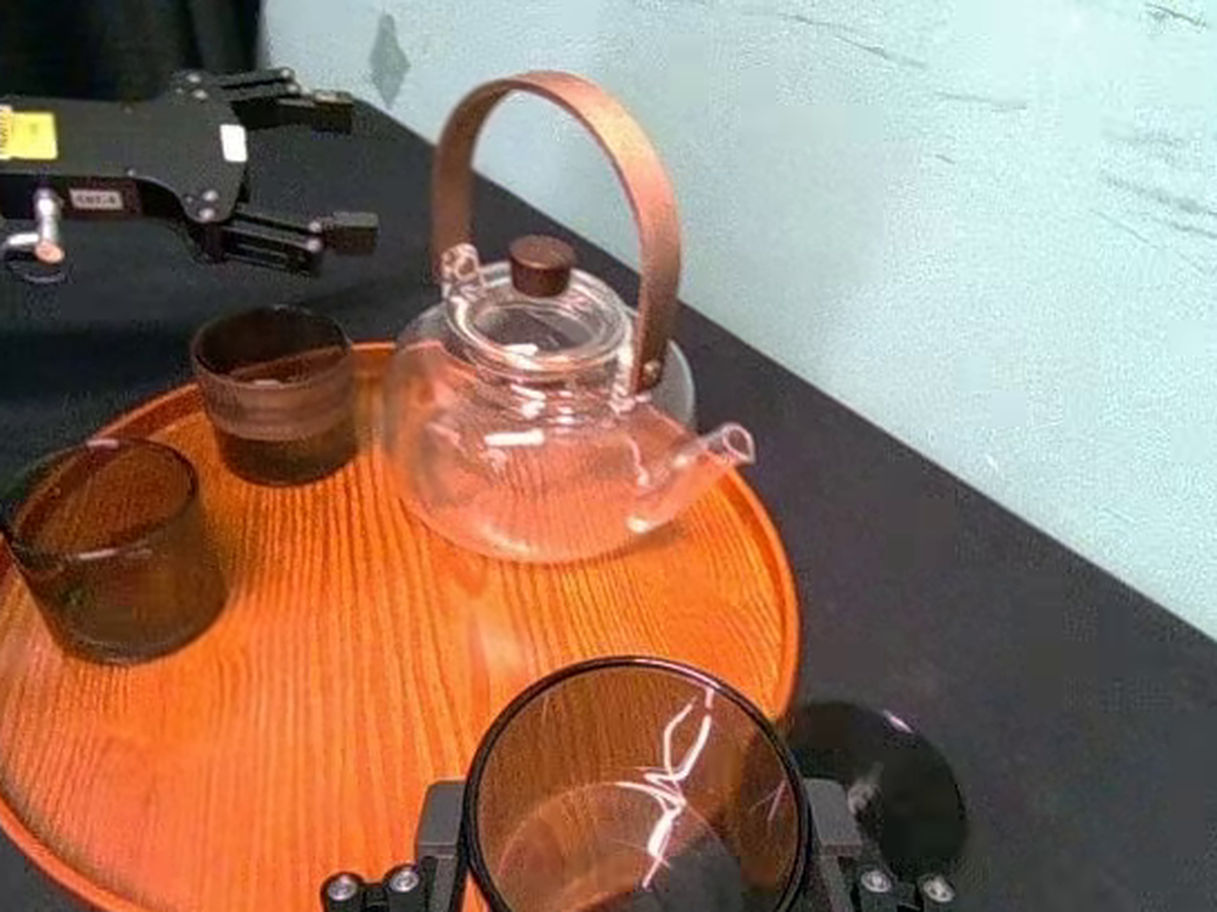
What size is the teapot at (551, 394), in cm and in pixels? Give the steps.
Actual size ≈ 18.7 cm
Edge pixels: (458, 104), (602, 553)
Size in the image = √((602 − 458)² + (553 − 104)²) = 472 px
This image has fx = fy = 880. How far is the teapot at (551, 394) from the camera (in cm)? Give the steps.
Distance from the camera = focal length × actual size / size in the image = 880 × 18.7 / 472 = 34.9 cm
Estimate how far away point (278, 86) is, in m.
0.41
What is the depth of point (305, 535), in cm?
39.4
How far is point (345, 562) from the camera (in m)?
0.38
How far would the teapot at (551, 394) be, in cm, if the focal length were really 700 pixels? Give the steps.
Distance from the camera = focal length × actual size / size in the image = 700 × 18.7 / 472 = 27.7 cm
